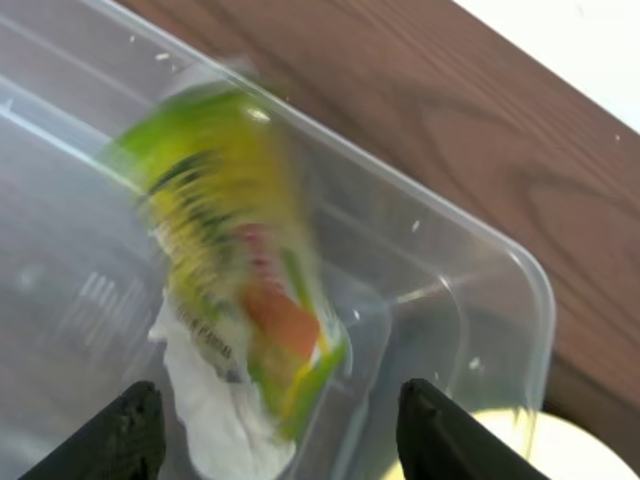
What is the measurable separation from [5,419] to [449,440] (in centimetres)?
17.8

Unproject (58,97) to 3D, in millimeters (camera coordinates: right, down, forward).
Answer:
(-120, -65, 221)

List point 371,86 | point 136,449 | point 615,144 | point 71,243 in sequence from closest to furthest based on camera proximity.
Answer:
1. point 136,449
2. point 71,243
3. point 371,86
4. point 615,144

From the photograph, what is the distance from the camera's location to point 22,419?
18.2 centimetres

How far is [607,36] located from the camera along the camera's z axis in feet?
1.057

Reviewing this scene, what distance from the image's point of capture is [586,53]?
1.104ft

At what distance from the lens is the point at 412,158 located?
29.2 cm

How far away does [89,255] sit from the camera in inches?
8.16

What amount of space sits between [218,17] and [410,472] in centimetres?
25.9

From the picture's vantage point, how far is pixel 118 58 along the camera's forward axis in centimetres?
23.7

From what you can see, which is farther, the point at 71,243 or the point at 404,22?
the point at 404,22

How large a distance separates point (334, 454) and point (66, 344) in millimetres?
120

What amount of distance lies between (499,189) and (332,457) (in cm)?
18.2

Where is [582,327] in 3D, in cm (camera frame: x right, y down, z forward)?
(14.8, 4.9, 30.1)

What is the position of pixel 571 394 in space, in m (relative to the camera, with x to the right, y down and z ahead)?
(0.133, 0.082, 0.283)

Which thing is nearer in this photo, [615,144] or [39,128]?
[39,128]

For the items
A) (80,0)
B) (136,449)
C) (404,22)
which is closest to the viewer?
(136,449)

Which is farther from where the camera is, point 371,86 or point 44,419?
point 371,86

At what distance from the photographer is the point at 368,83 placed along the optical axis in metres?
0.296

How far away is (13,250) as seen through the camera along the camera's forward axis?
0.645ft

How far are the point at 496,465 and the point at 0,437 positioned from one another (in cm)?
18.4

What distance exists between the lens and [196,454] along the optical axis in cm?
18.6

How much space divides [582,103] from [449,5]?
0.114 meters
